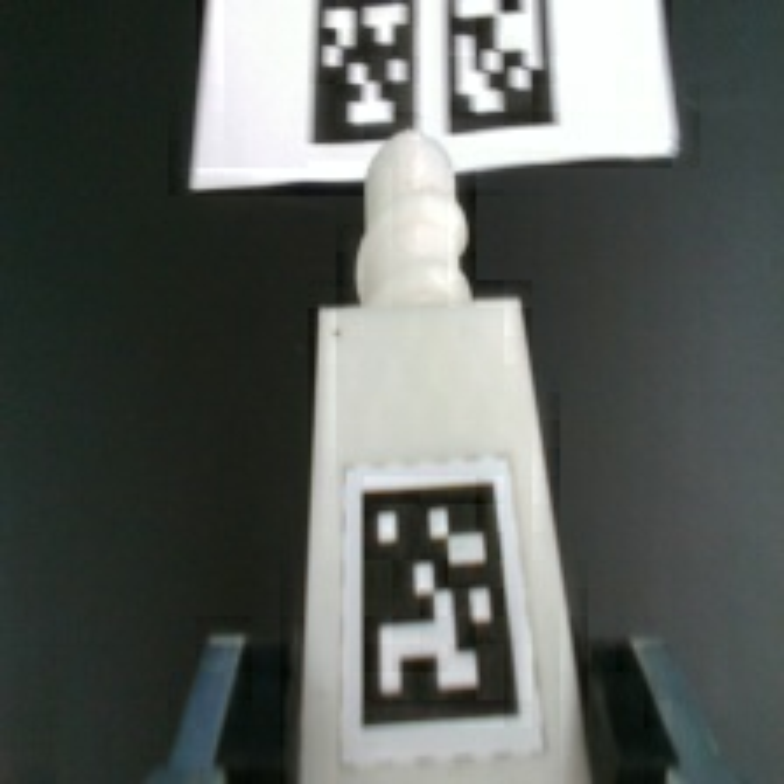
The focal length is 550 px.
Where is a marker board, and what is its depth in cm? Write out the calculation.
Pixel: (264, 106)
Edges: (197, 96), (673, 96)
Apparent size = 673 - 197 = 476 px
True size: about 21.5 cm
Distance = focal length * true size / apparent size = 550 * 21.5 / 476 = 24.8 cm
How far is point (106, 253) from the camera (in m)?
0.243
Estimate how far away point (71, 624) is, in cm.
21.1
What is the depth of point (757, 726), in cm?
19.3
